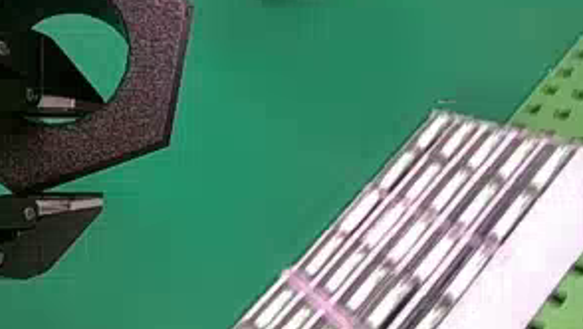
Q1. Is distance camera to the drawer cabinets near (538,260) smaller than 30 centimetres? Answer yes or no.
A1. No

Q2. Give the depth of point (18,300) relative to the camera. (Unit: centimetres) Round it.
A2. 44 centimetres

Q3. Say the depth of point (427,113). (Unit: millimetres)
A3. 663 millimetres

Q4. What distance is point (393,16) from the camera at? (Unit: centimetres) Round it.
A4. 58 centimetres

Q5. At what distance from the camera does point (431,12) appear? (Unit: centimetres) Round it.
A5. 61 centimetres

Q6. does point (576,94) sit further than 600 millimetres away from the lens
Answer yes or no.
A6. Yes

